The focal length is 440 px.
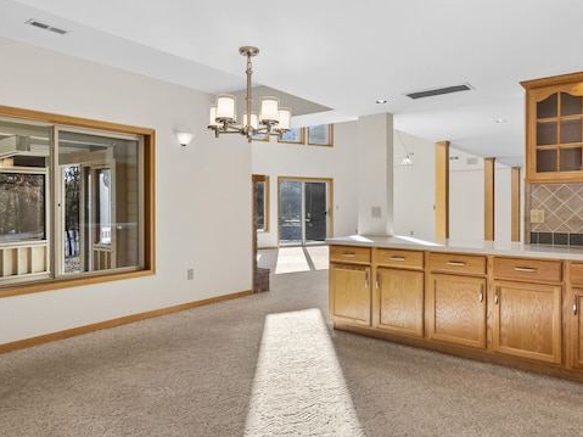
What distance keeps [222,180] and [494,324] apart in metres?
3.56

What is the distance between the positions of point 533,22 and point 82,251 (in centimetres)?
425

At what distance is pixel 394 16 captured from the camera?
2.50 metres

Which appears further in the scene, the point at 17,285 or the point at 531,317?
the point at 17,285

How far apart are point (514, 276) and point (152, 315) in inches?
142

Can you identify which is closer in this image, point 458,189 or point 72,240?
point 72,240

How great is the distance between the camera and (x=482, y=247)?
3.44 metres

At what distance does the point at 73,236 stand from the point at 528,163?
4215 mm

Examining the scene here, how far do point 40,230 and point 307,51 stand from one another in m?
2.94

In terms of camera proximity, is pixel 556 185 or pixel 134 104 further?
pixel 134 104

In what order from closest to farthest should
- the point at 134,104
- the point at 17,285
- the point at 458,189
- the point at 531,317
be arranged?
the point at 531,317, the point at 17,285, the point at 134,104, the point at 458,189

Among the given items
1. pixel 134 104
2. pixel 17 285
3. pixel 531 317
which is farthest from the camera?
pixel 134 104

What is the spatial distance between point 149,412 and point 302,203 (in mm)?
9603

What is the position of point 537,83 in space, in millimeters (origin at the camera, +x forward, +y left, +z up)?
(3543, -2029, 1115)

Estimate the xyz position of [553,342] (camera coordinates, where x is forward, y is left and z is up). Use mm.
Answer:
(3044, -1833, -868)

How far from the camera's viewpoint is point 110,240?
15.5ft

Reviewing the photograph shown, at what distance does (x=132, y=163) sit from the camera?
487cm

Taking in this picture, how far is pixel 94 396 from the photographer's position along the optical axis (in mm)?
2885

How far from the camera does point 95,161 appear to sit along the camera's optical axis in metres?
4.57

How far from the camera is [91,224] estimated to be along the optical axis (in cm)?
456

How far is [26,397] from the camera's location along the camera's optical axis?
2.88 m

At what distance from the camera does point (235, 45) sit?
2.97 meters

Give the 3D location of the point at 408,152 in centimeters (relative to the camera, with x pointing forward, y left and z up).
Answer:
(1243, -334, 188)
